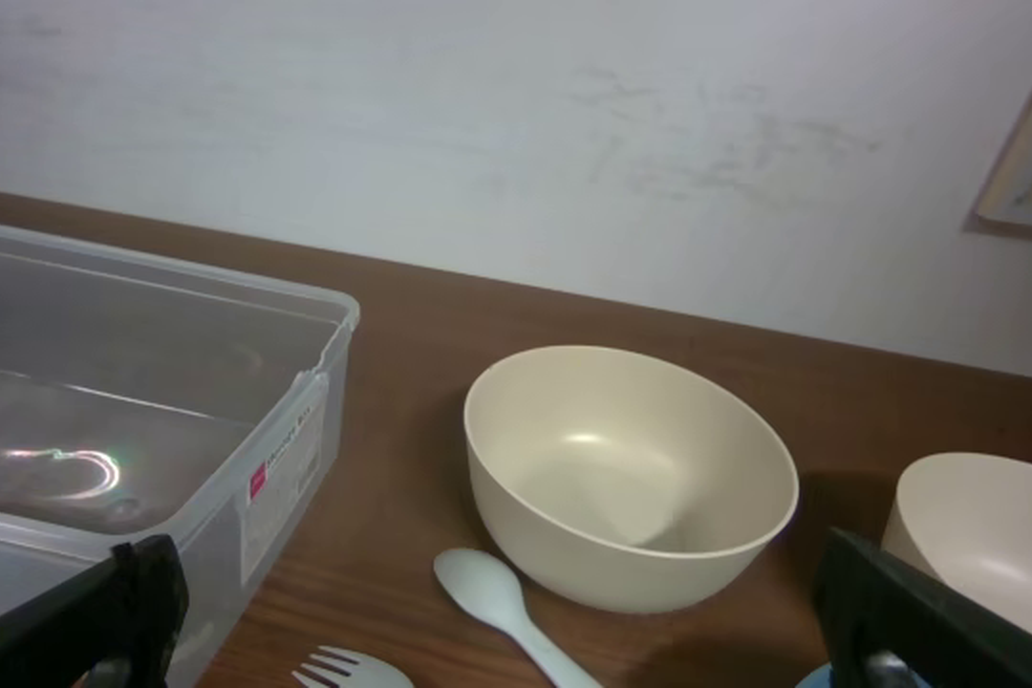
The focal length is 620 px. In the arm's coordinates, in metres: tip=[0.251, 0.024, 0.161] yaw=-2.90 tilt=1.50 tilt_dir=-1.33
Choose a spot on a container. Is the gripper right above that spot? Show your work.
Container: pixel (113, 381)
Where the gripper would land: below the image
Error right in the image ~ -0.215 m
Error up in the image ~ 0.254 m
Image right, in the arm's axes = (cos(yaw), sin(yaw)) = (cos(-2.90), sin(-2.90)) = (-0.971, -0.239)
Image up, in the arm's axes = (-sin(yaw), cos(yaw)) = (0.239, -0.971)
Move = error right * image right + error up * image up = -0.215 * (-0.971, -0.239) + 0.254 * (0.239, -0.971) = (0.269, -0.195) m
Target = tip + move = (0.251, 0.024) + (0.269, -0.195) = (0.520, -0.171) m
Distance to move = sqrt(0.269**2 + (-0.195)**2) = 0.332 m
Lined up (within 0.02 m)? 0.332 >= 0.02, so no
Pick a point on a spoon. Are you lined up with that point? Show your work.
Spoon: pixel (478, 580)
Where the gripper would land: below the image
Error right in the image ~ 0.017 m
Error up in the image ~ 0.138 m
Image right, in the arm's axes = (cos(yaw), sin(yaw)) = (cos(-2.90), sin(-2.90)) = (-0.971, -0.239)
Image up, in the arm's axes = (-sin(yaw), cos(yaw)) = (0.239, -0.971)
Move = error right * image right + error up * image up = 0.017 * (-0.971, -0.239) + 0.138 * (0.239, -0.971) = (0.016, -0.138) m
Target = tip + move = (0.251, 0.024) + (0.016, -0.138) = (0.267, -0.114) m
Distance to move = sqrt(0.016**2 + (-0.138)**2) = 0.139 m
Lined up (within 0.02 m)? 0.139 >= 0.02, so no
